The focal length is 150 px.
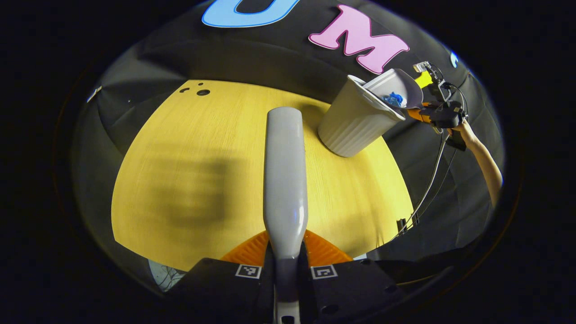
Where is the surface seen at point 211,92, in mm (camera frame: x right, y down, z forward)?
(-296, -317, 439)

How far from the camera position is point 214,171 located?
0.298 m

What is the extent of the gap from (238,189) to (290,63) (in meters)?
0.556

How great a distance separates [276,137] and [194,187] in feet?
0.821

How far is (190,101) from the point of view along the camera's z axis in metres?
0.383

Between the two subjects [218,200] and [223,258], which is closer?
[223,258]

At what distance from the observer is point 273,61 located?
0.435 meters

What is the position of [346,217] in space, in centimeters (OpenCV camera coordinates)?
(16.4, 16.5, 34.9)

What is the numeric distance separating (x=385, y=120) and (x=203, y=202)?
1.597 ft

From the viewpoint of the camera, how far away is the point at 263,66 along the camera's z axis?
0.457 m

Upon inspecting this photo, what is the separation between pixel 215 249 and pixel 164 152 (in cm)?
28.6

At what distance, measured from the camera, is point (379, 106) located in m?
0.265

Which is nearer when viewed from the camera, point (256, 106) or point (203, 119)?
point (203, 119)

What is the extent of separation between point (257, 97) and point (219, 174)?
385 mm

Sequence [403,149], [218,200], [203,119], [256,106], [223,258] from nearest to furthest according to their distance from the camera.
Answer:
[223,258] → [218,200] → [203,119] → [256,106] → [403,149]

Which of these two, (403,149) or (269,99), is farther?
(403,149)

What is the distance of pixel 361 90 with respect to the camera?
278mm

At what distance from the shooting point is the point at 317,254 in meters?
0.087

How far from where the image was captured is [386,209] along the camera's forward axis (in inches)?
16.54

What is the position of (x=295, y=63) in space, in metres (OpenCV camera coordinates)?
(0.033, -0.463, 0.443)

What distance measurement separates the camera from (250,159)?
347 mm

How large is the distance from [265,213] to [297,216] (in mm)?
24

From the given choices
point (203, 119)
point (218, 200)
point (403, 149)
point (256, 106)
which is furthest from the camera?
point (403, 149)
